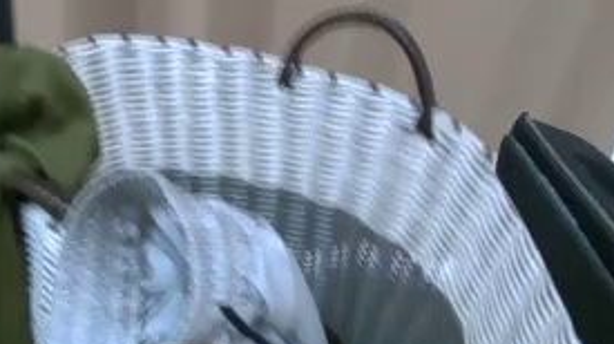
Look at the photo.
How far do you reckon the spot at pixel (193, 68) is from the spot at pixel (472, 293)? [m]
0.311
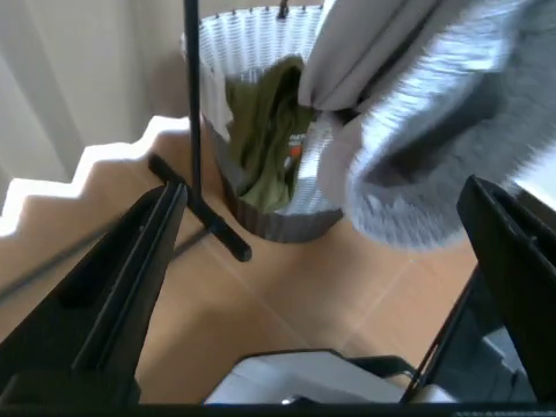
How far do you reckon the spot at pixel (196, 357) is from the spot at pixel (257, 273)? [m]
0.229
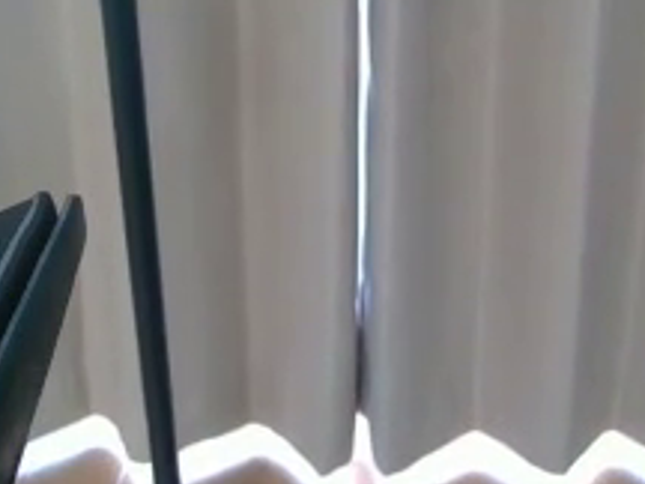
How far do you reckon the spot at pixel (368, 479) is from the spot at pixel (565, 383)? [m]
0.249
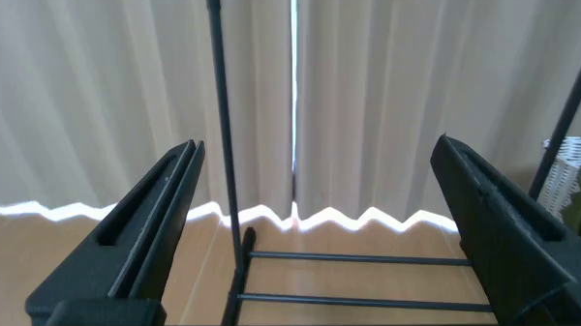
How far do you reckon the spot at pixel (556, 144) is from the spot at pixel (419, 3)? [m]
0.463
